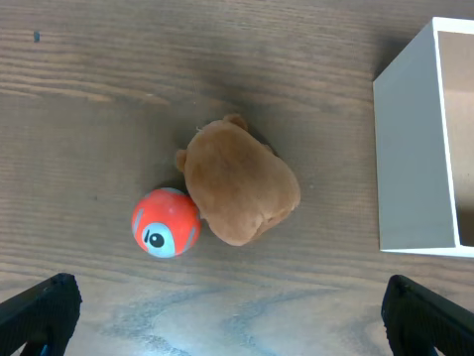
the orange ball located at (166, 217) grip opening: 55 millimetres
the orange ball located at (166, 217) range from camera: 256 millimetres
width of the brown plush toy located at (242, 186): 74 millimetres
